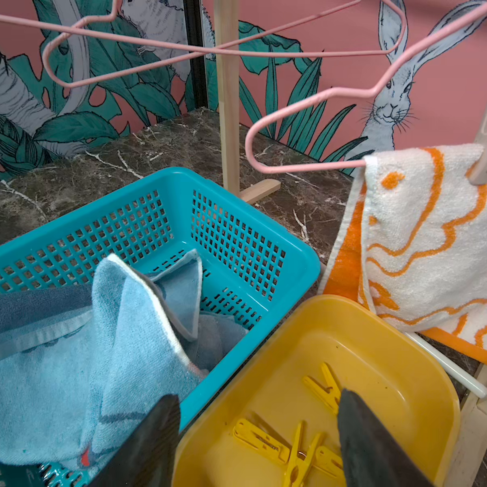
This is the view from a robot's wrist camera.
1. Would lining up on the cream towel at pixel (470, 264) mean heading right? (yes/no)
Yes.
2. Would lining up on the light blue towel at pixel (67, 359) mean heading right? (yes/no)
No.
3. Would lining up on the basket at pixel (173, 214) mean heading right? (yes/no)
No.
